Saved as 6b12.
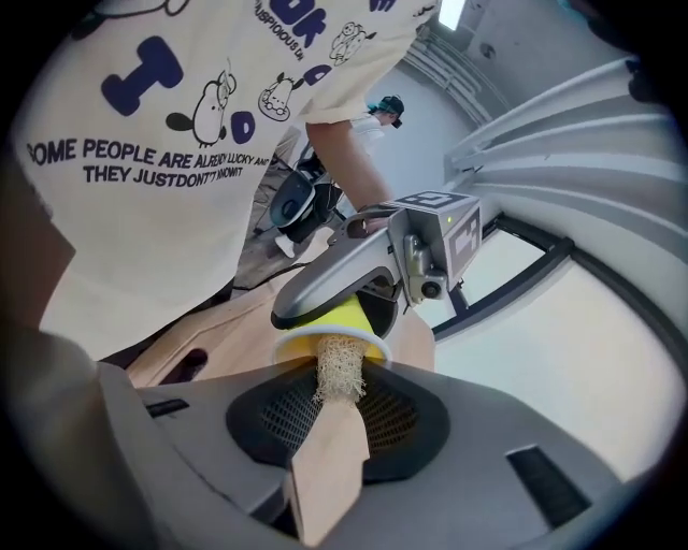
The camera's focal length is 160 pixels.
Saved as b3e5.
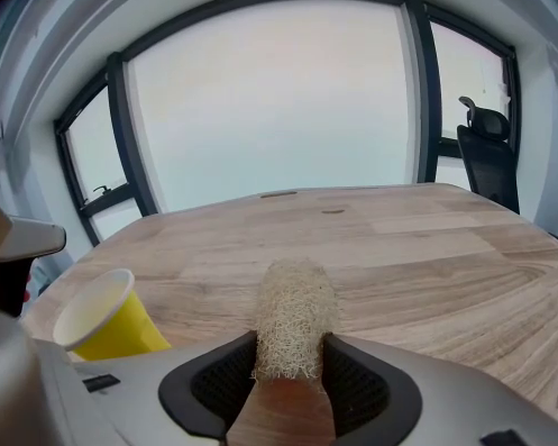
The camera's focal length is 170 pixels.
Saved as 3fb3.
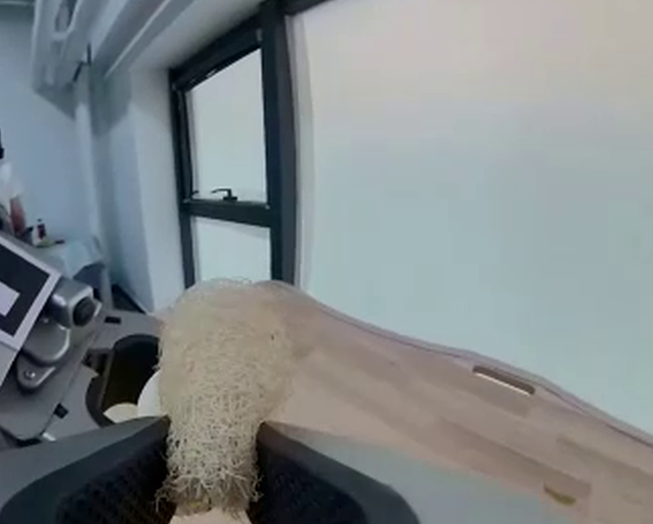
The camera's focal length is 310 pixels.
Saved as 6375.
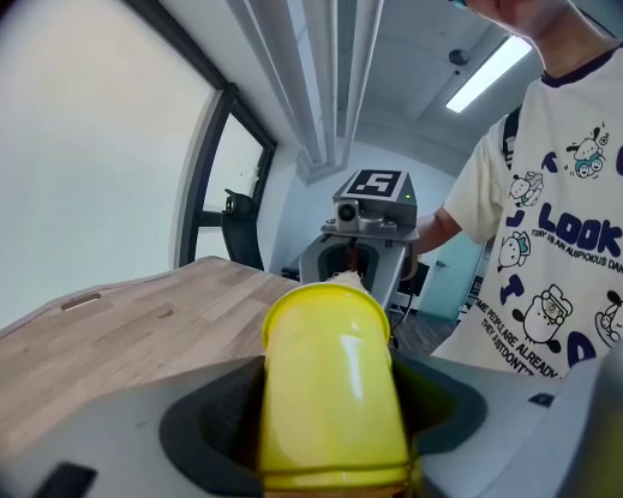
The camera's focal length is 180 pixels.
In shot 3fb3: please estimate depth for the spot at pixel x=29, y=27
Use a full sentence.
The camera is separated from the spot at pixel x=29, y=27 by 119.7 cm.
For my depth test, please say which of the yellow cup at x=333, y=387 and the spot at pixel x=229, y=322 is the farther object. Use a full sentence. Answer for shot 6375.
Comparing how far the yellow cup at x=333, y=387 and the spot at pixel x=229, y=322 are from the camera, the farther is the spot at pixel x=229, y=322.
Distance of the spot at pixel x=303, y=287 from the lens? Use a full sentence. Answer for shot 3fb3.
The spot at pixel x=303, y=287 has a depth from the camera of 136.0 cm.
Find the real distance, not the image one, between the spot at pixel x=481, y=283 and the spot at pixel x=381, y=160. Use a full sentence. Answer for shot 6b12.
The segment joining the spot at pixel x=481, y=283 and the spot at pixel x=381, y=160 has a length of 202.6 cm.
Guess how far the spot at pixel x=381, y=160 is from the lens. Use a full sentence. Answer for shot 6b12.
The camera is separated from the spot at pixel x=381, y=160 by 202.4 cm.
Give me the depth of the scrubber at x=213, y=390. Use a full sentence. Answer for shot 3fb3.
The camera's distance to the scrubber at x=213, y=390 comes out to 8.9 cm.
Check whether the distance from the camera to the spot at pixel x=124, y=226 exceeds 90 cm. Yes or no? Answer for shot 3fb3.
yes
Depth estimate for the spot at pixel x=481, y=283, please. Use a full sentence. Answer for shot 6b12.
From where the picture was taken, the spot at pixel x=481, y=283 is about 106.3 cm away.
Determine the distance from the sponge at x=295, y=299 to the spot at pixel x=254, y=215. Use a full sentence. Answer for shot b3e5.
Between the sponge at x=295, y=299 and the spot at pixel x=254, y=215, the distance is 31.3 cm.
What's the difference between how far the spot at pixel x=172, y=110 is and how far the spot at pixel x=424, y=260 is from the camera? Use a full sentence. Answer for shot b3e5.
The distance from the camera to the spot at pixel x=172, y=110 minus the distance to the spot at pixel x=424, y=260 comes out to 62.8 cm.
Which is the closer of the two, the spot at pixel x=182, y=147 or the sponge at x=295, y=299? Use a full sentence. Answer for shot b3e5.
The nearer to the camera, of the spot at pixel x=182, y=147 and the sponge at x=295, y=299, is the sponge at x=295, y=299.
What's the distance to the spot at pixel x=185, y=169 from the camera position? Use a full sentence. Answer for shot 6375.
In camera coordinates, the spot at pixel x=185, y=169 has a depth of 90.6 cm.
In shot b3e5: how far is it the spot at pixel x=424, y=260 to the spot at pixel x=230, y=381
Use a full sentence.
The real-world distance between the spot at pixel x=424, y=260 and the spot at pixel x=230, y=381 is approximately 22.7 cm.
